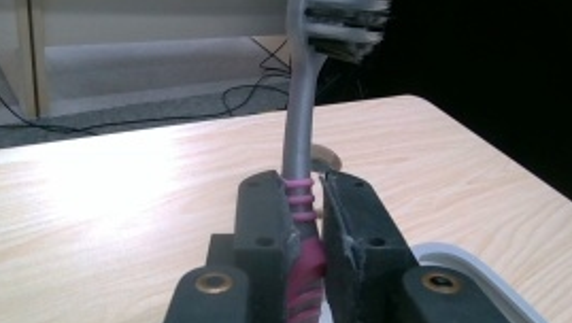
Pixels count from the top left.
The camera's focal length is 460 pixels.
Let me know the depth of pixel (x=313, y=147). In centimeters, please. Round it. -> The distance between the lens and pixel (x=313, y=147) is 47 cm.
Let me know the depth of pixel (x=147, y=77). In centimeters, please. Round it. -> The distance between the lens and pixel (x=147, y=77) is 166 cm.
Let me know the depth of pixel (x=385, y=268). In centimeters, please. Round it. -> The distance between the lens and pixel (x=385, y=268) is 8 cm.
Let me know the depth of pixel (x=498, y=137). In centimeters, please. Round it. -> The distance between the lens and pixel (x=498, y=137) is 102 cm.
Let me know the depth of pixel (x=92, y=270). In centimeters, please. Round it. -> The distance between the lens and pixel (x=92, y=270) is 28 cm.
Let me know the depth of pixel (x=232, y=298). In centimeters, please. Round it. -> The distance between the lens and pixel (x=232, y=298) is 7 cm.
